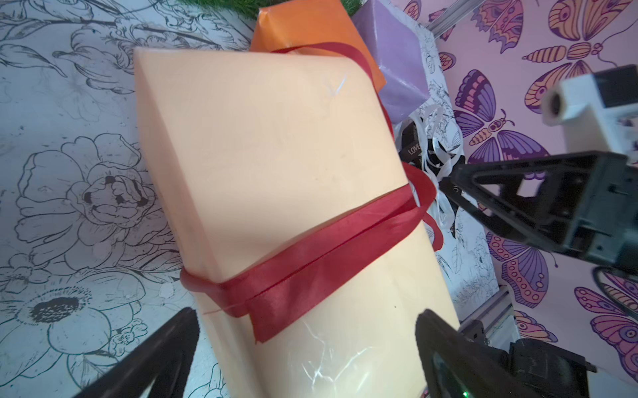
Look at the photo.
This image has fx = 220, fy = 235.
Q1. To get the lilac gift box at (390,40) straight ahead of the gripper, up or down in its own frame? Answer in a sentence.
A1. For pointing at the lilac gift box at (390,40), the required vertical shift in the tool frame is up.

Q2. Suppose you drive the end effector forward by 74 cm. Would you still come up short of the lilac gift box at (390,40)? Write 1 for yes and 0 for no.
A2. 0

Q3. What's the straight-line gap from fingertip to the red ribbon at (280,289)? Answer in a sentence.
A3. The Euclidean distance from the gripper fingertips to the red ribbon at (280,289) is 2.2 cm.

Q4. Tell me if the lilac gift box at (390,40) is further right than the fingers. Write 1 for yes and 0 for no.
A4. 1

